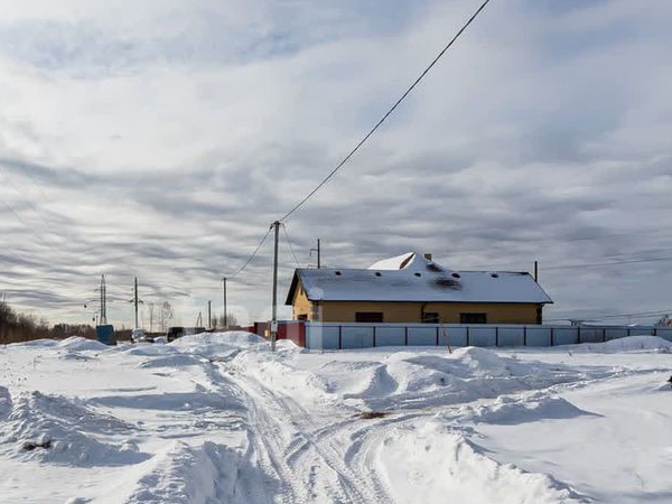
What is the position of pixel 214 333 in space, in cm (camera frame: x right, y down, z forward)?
(-1322, 891, 6476)

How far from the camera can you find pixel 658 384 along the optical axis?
60.2ft

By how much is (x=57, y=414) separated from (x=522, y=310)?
4381cm

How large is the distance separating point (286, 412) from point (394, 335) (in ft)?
82.2

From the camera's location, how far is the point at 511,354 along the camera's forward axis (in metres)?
35.0

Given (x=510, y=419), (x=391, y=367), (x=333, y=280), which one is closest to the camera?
(x=510, y=419)

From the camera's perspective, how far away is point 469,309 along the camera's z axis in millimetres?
48331

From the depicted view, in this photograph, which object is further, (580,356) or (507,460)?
(580,356)

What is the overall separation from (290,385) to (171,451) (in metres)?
12.8

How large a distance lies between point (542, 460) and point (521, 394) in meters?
10.6

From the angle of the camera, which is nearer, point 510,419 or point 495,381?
point 510,419

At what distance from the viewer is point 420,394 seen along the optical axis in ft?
63.2

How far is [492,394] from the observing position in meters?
20.1

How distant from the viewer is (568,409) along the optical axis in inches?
558

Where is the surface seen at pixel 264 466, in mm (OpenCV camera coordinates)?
(-1128, 3352, 9341)

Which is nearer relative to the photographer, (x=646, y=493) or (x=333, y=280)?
(x=646, y=493)

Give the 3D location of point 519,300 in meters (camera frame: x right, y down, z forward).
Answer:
(13.27, 3.97, 49.69)

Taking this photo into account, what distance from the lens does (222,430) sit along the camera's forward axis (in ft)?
40.1

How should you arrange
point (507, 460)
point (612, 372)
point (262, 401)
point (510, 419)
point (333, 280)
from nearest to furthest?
point (507, 460) → point (510, 419) → point (262, 401) → point (612, 372) → point (333, 280)

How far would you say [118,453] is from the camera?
9122 millimetres

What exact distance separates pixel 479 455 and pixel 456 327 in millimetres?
33571

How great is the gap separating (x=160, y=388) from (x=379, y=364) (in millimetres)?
7976

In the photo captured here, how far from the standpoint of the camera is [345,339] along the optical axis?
3782 centimetres
